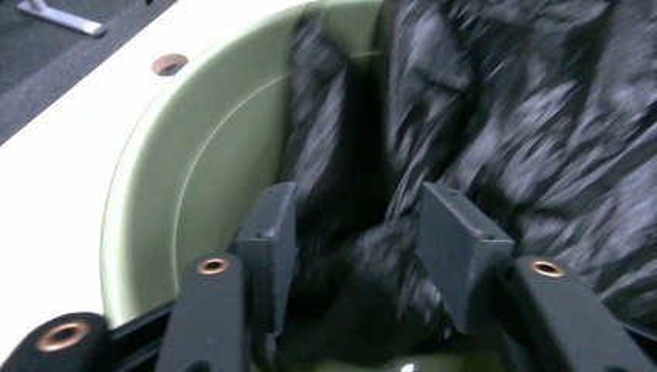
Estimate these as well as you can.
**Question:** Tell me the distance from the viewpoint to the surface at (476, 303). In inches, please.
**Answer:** I'd say 3.0 inches.

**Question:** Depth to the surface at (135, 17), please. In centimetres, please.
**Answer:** Looks like 158.8 centimetres.

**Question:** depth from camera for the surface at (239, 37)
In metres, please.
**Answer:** It's roughly 0.152 metres from the lens.

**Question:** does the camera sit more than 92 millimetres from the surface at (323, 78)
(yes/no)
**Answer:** Yes.

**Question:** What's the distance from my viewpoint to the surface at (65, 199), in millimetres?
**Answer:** It's 333 millimetres away.

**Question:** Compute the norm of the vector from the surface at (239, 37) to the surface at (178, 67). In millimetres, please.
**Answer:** Roughly 339 millimetres in a straight line.

